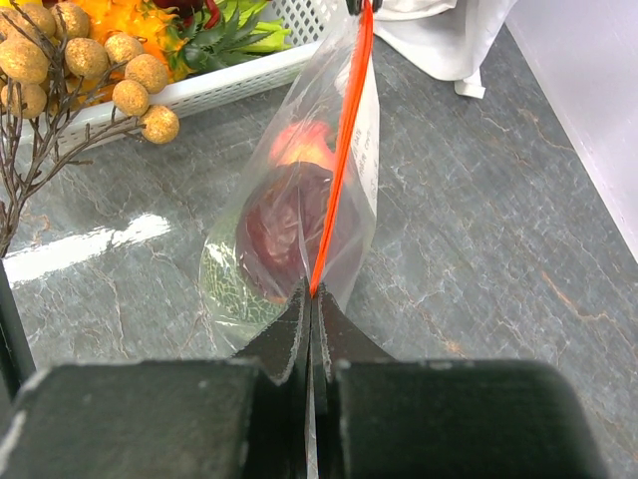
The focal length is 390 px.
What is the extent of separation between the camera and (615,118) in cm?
52.3

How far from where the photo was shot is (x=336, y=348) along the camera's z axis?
86mm

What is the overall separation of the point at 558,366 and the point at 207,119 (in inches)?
19.42

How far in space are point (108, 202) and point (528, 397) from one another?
0.399 metres

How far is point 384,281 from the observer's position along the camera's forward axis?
0.424 m

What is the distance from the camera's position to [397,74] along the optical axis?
506 mm

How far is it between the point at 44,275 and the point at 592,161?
693mm

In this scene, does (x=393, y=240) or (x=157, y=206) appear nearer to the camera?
(x=157, y=206)

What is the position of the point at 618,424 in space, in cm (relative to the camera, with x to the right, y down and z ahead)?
(36.1, 22.0, 46.2)

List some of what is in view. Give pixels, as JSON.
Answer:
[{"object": "pale-green netted melon", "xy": [221, 289]}]

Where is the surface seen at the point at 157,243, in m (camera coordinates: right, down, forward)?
(-0.151, 0.003, 0.367)

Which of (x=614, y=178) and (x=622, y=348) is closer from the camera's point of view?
(x=622, y=348)

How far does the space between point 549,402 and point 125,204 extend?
0.395 meters

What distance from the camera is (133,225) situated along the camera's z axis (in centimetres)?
36.6

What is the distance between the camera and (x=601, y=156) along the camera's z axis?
55.2 cm

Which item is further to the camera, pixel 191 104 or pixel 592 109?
pixel 592 109

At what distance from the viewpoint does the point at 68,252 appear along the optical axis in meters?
0.344

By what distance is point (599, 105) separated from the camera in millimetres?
534
